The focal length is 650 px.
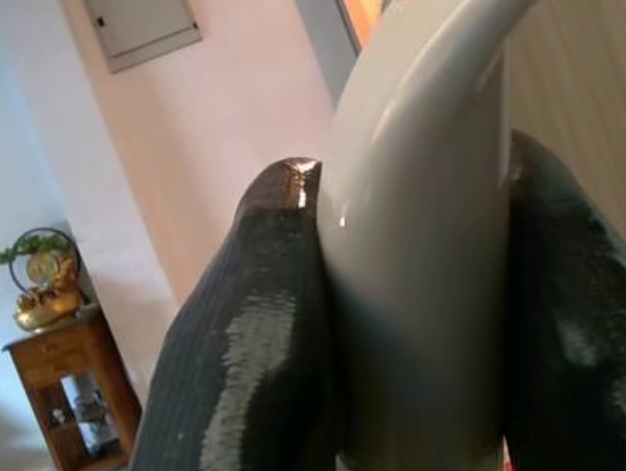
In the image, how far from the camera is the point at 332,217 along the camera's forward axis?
0.221 feet

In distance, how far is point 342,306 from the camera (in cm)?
6.9

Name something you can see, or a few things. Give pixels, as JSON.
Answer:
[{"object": "long dustpan handle", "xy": [434, 210]}]

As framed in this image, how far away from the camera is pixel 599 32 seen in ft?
3.038

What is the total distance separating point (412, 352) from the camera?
69 mm

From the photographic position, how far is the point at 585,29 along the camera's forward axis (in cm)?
92.6

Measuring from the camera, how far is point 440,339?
0.069m

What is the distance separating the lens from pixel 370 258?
2.58 inches

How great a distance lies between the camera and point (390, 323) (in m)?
0.068
